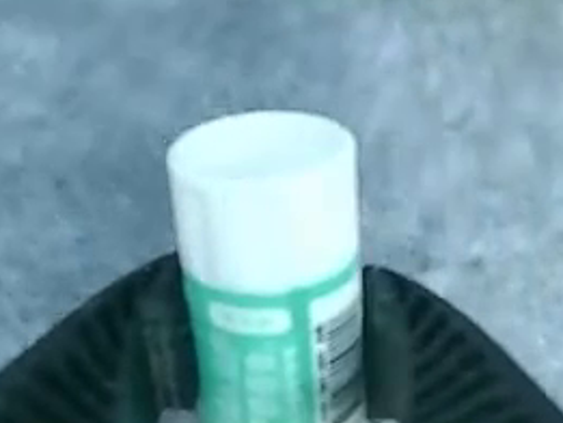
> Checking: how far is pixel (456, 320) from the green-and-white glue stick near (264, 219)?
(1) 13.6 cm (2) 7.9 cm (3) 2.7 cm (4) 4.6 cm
3
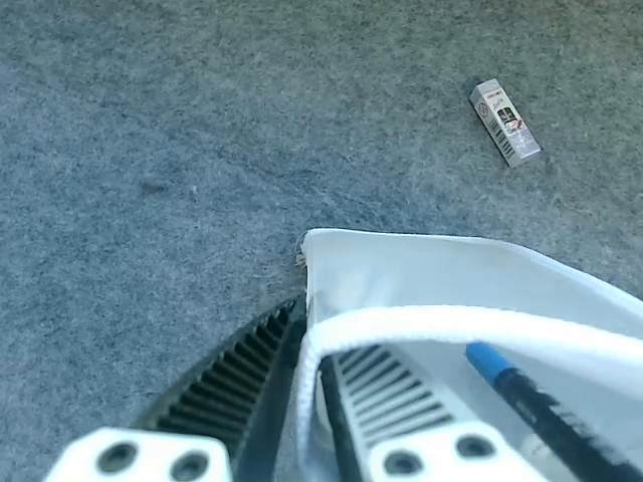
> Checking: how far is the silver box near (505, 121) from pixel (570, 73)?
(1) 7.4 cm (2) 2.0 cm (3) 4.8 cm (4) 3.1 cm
1
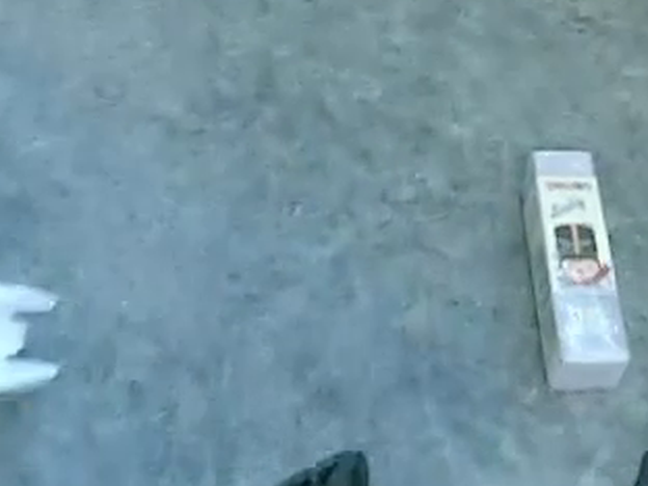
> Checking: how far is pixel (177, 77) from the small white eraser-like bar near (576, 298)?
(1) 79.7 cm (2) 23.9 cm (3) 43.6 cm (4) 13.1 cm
4
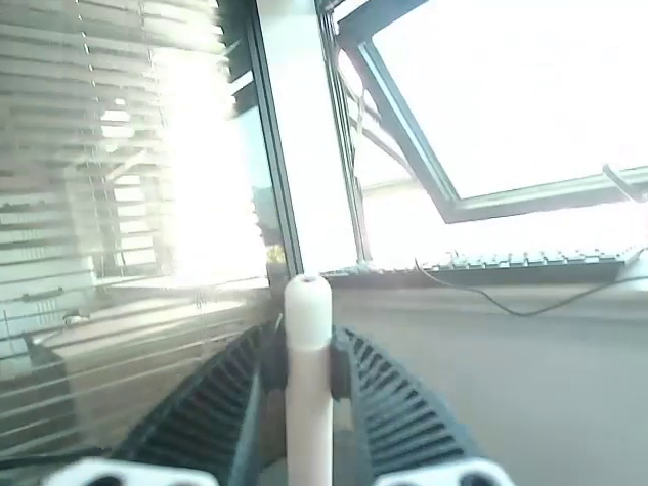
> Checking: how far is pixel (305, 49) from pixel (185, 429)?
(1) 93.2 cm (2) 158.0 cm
1
